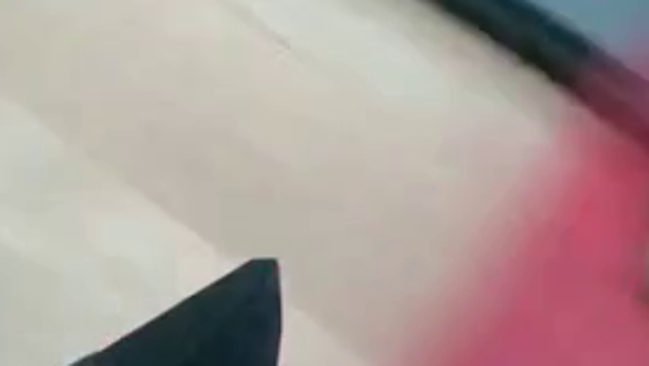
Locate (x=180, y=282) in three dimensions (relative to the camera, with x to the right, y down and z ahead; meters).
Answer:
(-0.055, 0.038, 0.305)

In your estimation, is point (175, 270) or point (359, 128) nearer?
point (175, 270)

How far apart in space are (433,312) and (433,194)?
0.05 meters

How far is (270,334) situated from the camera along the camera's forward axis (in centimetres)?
10.0

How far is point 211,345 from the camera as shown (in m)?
0.08

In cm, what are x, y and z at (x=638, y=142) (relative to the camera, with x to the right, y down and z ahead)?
(14.3, -1.8, 33.2)

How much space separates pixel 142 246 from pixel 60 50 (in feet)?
0.33

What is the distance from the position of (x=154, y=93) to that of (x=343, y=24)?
0.09m

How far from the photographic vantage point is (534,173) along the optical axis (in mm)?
332

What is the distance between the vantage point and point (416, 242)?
0.32 meters

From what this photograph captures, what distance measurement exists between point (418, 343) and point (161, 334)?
0.23 m

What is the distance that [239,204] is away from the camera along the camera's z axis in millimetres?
320

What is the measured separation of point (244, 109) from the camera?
0.34m

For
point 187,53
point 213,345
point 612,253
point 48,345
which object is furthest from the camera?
point 187,53

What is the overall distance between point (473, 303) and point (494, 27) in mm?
133

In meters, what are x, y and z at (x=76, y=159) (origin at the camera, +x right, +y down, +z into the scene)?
(-0.100, -0.010, 0.325)

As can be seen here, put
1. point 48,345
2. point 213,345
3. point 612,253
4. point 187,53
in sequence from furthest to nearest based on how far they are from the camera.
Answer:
1. point 187,53
2. point 612,253
3. point 48,345
4. point 213,345

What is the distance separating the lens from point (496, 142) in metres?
0.34

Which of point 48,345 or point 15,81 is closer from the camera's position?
point 48,345

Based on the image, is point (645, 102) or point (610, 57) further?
point (610, 57)

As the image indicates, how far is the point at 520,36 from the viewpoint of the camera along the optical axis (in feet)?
1.15

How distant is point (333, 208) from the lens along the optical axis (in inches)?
12.63

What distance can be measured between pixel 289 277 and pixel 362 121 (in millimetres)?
78
